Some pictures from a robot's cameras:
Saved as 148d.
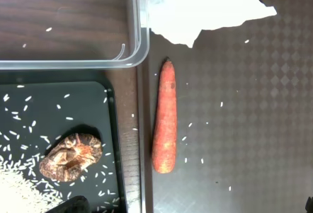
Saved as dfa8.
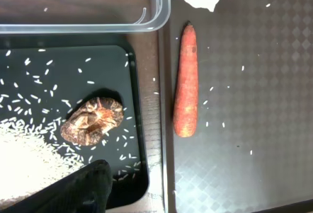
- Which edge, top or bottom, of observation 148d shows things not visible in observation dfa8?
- top
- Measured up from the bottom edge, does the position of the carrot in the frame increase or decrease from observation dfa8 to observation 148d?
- decrease
